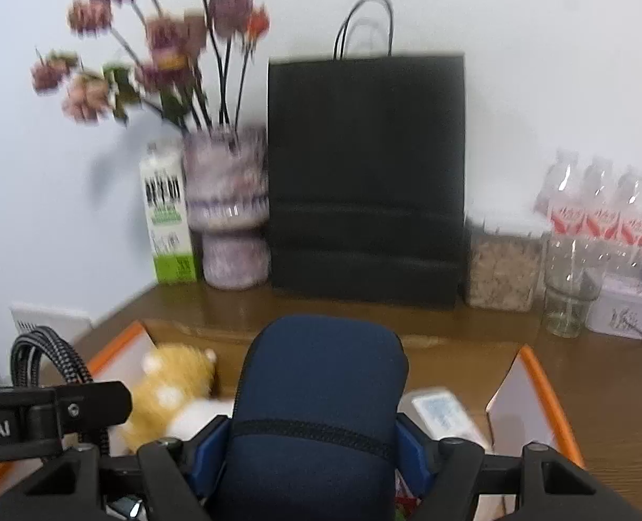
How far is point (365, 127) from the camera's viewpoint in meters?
0.469

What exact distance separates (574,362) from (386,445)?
1.209ft

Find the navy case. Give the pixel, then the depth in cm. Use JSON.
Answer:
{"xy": [321, 386], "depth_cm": 13.0}

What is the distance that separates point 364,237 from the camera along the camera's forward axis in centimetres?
50.8

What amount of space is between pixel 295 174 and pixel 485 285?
28.8 centimetres

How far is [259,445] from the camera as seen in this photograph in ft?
0.366

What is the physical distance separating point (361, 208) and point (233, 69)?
293 mm

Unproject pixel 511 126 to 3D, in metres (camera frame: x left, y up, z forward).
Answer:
(-0.277, 0.208, 0.508)

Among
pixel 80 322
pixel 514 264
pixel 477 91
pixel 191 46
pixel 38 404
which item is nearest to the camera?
pixel 38 404

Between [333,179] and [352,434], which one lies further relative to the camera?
[333,179]

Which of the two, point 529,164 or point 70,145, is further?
point 70,145

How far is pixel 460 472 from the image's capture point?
2.85 inches

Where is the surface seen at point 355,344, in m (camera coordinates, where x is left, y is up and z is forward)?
(-0.013, -0.032, 0.149)

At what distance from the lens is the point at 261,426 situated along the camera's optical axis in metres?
0.118

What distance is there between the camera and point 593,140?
1.542 ft

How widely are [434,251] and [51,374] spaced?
1.634ft

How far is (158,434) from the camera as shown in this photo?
23.3 centimetres

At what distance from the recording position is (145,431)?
23.2 cm
